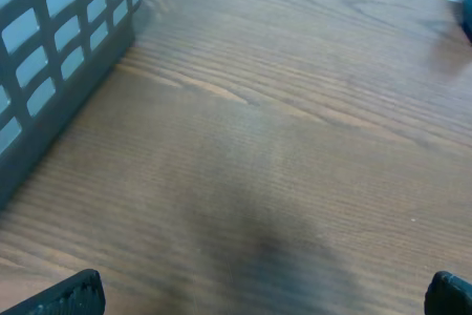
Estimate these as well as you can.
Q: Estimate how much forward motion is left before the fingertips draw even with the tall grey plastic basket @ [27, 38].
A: 0.112 m.
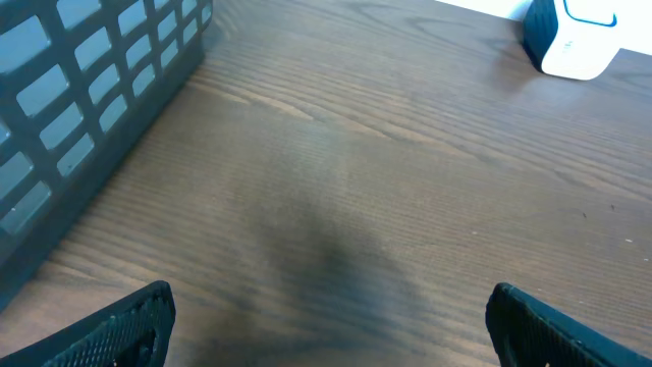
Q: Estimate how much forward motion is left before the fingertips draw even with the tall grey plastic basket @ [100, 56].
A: 0.113 m.
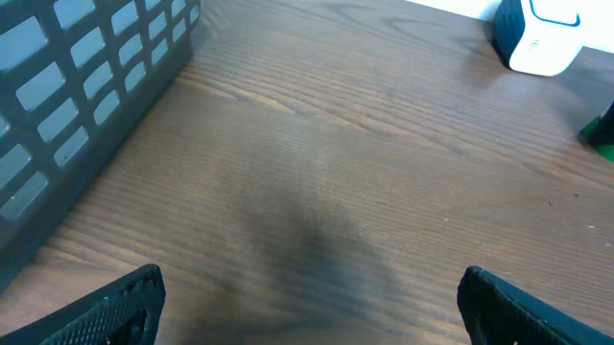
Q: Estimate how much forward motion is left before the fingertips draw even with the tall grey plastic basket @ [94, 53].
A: 0.112 m.
